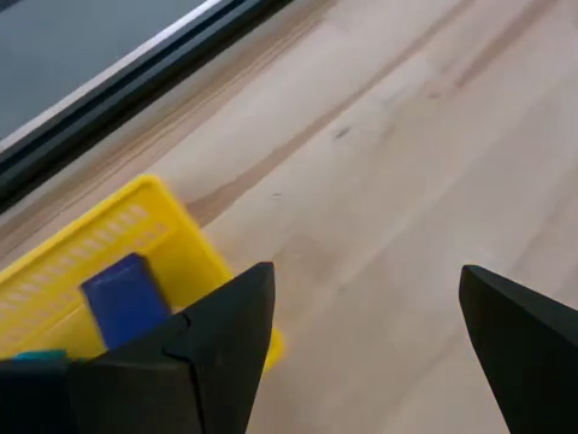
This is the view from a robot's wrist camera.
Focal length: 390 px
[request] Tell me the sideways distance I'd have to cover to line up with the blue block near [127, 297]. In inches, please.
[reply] 4.6 inches to the left, more or less.
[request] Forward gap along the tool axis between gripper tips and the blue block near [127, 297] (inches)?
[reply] Around 3.1 inches forward.
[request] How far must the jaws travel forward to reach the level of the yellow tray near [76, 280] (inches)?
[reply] Approx. 3.5 inches.
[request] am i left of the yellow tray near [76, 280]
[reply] No
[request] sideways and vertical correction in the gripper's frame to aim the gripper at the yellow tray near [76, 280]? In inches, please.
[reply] It's 5.9 inches to the left and 1.9 inches down in the gripper's frame.
